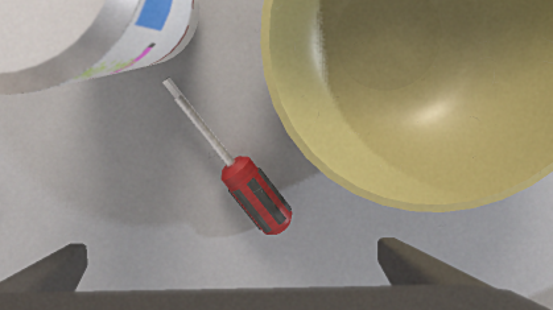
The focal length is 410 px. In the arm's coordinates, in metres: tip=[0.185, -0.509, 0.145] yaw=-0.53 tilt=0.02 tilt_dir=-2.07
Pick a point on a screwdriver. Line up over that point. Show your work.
Screwdriver: pixel (242, 176)
Where the gripper would land: (230, 169)
Gap right in the image: about 0.005 m
Gap up in the image: about -0.003 m
Image right, in the arm's axes = (cos(yaw), sin(yaw)) = (cos(-0.53), sin(-0.53)) = (0.863, -0.506)
Image up, in the arm's axes = (-sin(yaw), cos(yaw)) = (0.506, 0.863)
Move = gap right * image right + gap up * image up = 0.005 * (0.863, -0.506) + (-0.003) * (0.506, 0.863) = (0.003, -0.005) m
Goal = tip + move = (0.185, -0.509) + (0.003, -0.005) = (0.188, -0.514) m
Length of the move = sqrt(0.003^2 + (-0.005)^2) = 0.006 m
Lined up before moving (within 0.02 m)? 0.006 < 0.02, so yes
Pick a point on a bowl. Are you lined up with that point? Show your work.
Bowl: pixel (449, 20)
Where the gripper would land: (230, 169)
Gap right in the image: about 0.105 m
Gap up in the image: about 0.068 m
Image right, in the arm's axes = (cos(yaw), sin(yaw)) = (cos(-0.53), sin(-0.53)) = (0.863, -0.506)
Image up, in the arm's axes = (-sin(yaw), cos(yaw)) = (0.506, 0.863)
Move = gap right * image right + gap up * image up = 0.105 * (0.863, -0.506) + 0.068 * (0.506, 0.863) = (0.125, 0.006) m
Goal = tip + move = (0.185, -0.509) + (0.125, 0.006) = (0.310, -0.503) m
Length of the move = sqrt(0.125^2 + 0.006^2) = 0.125 m
Lined up (within 0.02 m)? 0.125 >= 0.02, so no
